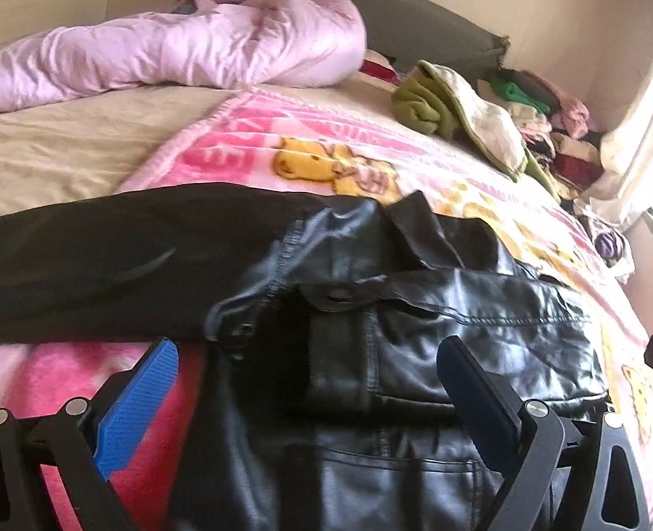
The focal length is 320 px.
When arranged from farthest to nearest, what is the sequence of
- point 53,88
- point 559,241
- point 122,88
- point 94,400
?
point 559,241, point 122,88, point 53,88, point 94,400

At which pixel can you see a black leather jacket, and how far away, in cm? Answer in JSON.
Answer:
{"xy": [436, 327], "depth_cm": 24.2}

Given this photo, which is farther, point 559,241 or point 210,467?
point 559,241

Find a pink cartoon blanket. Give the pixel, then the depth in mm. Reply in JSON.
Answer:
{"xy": [316, 166], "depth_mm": 420}

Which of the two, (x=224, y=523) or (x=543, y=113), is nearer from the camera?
(x=224, y=523)

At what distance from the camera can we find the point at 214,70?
590 mm

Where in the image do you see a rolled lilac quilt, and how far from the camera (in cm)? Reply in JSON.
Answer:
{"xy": [161, 52], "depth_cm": 47.9}

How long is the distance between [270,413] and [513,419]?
14.4 centimetres

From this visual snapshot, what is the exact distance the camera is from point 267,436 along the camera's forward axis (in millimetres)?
162

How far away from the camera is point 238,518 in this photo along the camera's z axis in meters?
0.113

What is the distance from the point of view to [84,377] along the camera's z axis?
144mm

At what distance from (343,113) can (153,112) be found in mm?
415

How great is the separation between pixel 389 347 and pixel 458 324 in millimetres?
89

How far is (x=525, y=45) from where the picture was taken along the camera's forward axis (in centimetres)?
157.4

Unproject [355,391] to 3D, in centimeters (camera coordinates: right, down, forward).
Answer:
(1.8, 7.7, 18.6)

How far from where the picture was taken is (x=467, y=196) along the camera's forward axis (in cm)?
55.3

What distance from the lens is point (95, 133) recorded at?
14.59 inches

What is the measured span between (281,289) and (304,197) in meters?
0.103

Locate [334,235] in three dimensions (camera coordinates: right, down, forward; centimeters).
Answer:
(0.7, -2.7, 29.2)

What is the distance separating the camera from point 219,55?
0.576m
